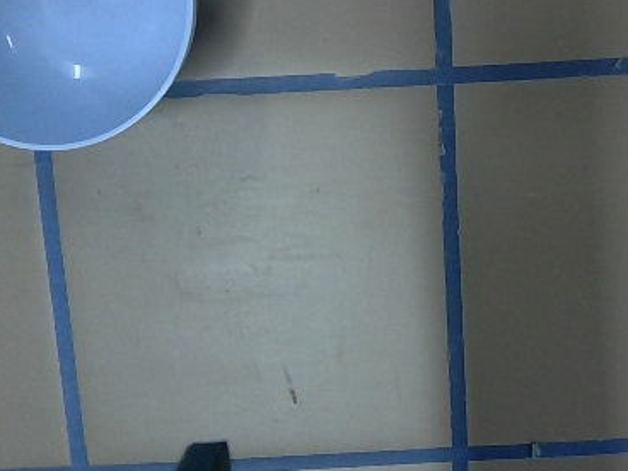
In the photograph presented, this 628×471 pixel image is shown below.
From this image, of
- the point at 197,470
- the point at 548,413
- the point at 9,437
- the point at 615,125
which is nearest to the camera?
the point at 197,470

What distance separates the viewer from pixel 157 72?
425 mm

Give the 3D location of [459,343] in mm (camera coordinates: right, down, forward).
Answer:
(91, 67, 492)

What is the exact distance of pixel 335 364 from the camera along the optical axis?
0.503m

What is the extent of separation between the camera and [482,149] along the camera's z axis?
1.513 ft

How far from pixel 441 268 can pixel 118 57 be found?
22.5 cm

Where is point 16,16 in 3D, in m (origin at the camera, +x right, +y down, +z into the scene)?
(-0.166, -0.123, 0.456)

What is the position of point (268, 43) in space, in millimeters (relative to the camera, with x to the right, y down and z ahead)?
(-26, -112, 460)

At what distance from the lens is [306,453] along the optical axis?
520mm

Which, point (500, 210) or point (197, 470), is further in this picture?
point (500, 210)

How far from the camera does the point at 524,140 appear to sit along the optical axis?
457 millimetres

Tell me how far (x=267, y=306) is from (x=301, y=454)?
100mm

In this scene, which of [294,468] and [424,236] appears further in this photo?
[294,468]

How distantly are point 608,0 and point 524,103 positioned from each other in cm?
7.6

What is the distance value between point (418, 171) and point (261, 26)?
0.125m

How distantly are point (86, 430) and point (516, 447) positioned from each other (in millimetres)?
272

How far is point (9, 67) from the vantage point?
45.3 cm

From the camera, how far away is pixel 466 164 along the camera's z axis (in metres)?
0.464

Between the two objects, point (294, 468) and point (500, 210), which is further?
point (294, 468)

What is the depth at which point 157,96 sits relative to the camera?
1.315ft

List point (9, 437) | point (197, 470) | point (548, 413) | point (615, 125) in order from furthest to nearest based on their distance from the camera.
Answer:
point (9, 437), point (548, 413), point (615, 125), point (197, 470)

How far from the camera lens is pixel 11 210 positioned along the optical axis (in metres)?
0.500

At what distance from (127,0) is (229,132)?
9.3 centimetres
